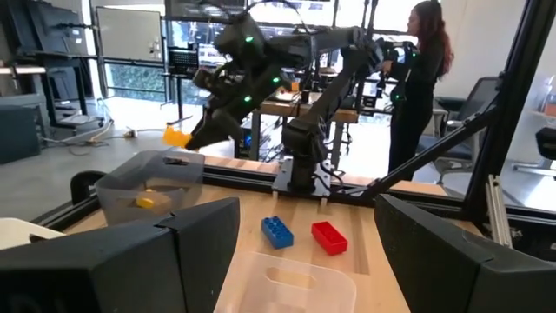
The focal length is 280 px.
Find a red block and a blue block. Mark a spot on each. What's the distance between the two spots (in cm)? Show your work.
Red block: at (328, 237), depth ≈ 47.1 cm
Blue block: at (279, 235), depth ≈ 46.2 cm
Difference in the image plane ≈ 8.3 cm
Depth difference = 47.1 - 46.2 = 0.9 cm
Distance = √(difference in the image plane² + depth difference²) = √(8.3² + 0.9²) = 8.3 cm
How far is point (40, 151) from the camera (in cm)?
297.4
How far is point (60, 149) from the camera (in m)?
3.08
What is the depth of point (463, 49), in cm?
331.9
